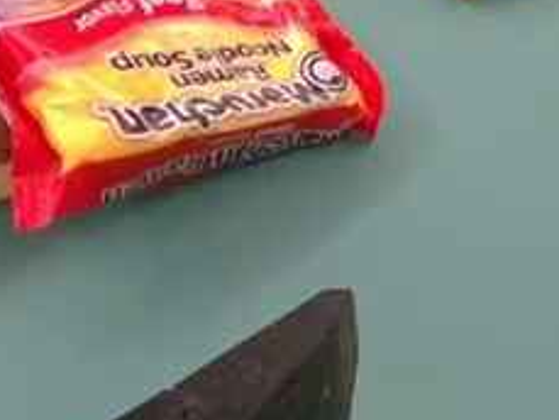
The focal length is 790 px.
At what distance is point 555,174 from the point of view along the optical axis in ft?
1.011

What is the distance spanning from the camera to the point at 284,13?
30.5cm

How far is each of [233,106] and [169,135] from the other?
0.090 feet

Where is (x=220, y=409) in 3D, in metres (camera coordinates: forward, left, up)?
(0.075, 0.005, -0.018)

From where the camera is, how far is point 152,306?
25.1 cm

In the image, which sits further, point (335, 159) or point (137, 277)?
point (335, 159)

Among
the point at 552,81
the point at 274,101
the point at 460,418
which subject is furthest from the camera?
the point at 552,81

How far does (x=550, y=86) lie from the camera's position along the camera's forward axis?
0.344 metres

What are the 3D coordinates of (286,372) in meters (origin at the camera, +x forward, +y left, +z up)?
(0.082, -0.001, -0.016)

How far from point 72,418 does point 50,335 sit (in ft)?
0.088

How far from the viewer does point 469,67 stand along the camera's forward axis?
1.135ft

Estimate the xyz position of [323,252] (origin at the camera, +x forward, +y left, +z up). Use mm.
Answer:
(270, -16, -14)

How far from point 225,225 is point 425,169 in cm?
8.0

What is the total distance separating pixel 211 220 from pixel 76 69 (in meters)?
0.063

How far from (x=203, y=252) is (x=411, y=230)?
0.235ft

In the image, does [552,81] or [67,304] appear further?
[552,81]

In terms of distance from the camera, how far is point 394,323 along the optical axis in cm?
25.4

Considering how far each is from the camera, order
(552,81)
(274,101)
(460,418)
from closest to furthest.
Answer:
(460,418), (274,101), (552,81)

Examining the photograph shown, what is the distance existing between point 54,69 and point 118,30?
0.029 metres

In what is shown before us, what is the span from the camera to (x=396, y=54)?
34.6cm

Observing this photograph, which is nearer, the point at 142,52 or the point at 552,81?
the point at 142,52

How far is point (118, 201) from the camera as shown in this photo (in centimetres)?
27.6

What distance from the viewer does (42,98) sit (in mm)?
239
